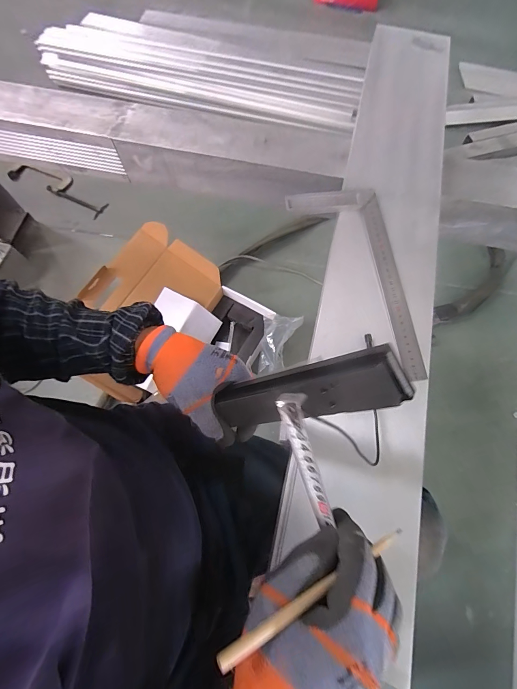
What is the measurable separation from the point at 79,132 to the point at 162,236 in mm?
367

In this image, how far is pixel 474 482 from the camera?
0.841m

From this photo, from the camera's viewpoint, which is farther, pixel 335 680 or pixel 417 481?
pixel 417 481

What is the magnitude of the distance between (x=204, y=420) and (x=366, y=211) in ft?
1.270

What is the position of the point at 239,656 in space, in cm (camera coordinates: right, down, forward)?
(-1.0, 18.0, 17.7)

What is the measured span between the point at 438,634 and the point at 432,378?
70.7cm

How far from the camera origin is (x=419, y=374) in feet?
1.292

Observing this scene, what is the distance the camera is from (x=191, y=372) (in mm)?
330

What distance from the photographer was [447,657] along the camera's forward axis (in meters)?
0.764

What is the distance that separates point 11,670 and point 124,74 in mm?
1853

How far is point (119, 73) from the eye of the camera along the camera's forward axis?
4.725 feet

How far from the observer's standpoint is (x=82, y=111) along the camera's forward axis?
25.66 inches

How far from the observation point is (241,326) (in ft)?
3.390

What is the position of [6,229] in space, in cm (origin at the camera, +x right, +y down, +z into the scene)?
(-84.0, -37.9, 115.8)

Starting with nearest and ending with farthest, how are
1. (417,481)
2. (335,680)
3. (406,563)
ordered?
(335,680) < (406,563) < (417,481)

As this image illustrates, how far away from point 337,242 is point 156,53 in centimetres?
150.3

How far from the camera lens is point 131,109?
0.653 metres

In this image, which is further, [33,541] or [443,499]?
[443,499]

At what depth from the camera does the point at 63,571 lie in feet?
0.648

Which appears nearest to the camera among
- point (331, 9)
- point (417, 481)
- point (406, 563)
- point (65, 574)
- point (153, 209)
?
point (65, 574)

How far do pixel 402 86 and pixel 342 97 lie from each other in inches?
33.75

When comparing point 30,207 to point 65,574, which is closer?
point 65,574

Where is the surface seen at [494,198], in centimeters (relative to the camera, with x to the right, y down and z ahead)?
(41.5, -25.4, 55.7)
